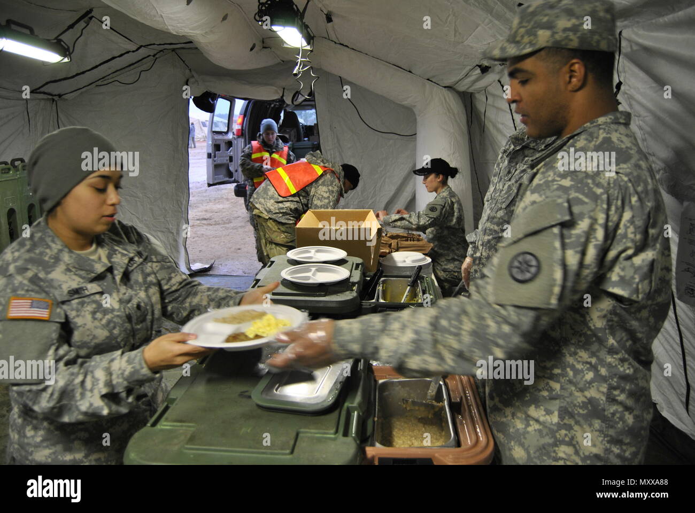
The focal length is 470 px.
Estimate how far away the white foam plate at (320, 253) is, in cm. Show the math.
Endpoints: (286, 255), (347, 254)
Real span ≈ 37.0 cm
Apparent span = √((347 - 286)² + (255 - 254)²) = 61 px
Distance = focal length · real span / apparent span = 470 · 37.0 / 61 = 285.1 cm
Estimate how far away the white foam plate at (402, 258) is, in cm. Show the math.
Endpoints: (381, 259), (430, 259)
Real span ≈ 38.1 cm
Apparent span = 430 - 381 = 49 px
Distance = focal length · real span / apparent span = 470 · 38.1 / 49 = 365.4 cm
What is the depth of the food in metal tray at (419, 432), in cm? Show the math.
Endpoints: (380, 432), (450, 432)
Real span ≈ 26.2 cm
Apparent span = 450 - 380 = 70 px
Distance = focal length · real span / apparent span = 470 · 26.2 / 70 = 175.9 cm
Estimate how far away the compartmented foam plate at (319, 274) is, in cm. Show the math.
Endpoints: (280, 274), (350, 274)
Real span ≈ 35.9 cm
Apparent span = 350 - 280 = 70 px
Distance = focal length · real span / apparent span = 470 · 35.9 / 70 = 241.0 cm
